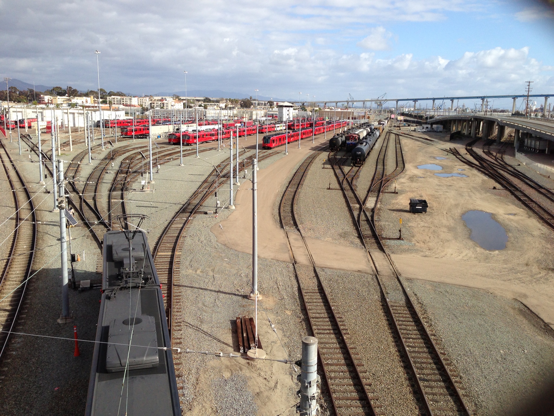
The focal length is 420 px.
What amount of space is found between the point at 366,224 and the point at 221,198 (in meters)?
11.2

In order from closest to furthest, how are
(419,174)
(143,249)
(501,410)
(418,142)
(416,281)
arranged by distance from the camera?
(501,410), (143,249), (416,281), (419,174), (418,142)

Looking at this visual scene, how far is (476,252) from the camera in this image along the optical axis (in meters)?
21.8

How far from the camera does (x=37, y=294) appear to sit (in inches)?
602

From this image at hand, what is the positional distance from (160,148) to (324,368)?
172 ft

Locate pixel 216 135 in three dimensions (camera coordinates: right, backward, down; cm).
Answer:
(-1026, -7138, -1238)

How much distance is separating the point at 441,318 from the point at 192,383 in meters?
8.92

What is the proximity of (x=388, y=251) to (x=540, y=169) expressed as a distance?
3255 cm

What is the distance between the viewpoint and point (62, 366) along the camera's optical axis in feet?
37.4

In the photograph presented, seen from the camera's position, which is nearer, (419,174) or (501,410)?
(501,410)

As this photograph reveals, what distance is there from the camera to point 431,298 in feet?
53.4

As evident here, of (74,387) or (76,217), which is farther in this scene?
(76,217)

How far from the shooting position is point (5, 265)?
58.7 feet

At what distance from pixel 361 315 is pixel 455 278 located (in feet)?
19.7

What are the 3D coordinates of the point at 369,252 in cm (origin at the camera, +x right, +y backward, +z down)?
(469, -2120, 223)

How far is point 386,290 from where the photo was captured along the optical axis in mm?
16797

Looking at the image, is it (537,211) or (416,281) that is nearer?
(416,281)

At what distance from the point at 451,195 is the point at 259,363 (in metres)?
27.6

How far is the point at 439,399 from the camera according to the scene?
35.3 feet

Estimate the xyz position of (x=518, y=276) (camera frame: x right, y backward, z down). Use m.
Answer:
(10.79, -18.70, 3.08)

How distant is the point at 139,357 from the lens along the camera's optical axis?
7848 mm

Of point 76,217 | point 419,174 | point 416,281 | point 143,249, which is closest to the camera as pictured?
point 143,249

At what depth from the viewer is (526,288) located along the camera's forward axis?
17.6m
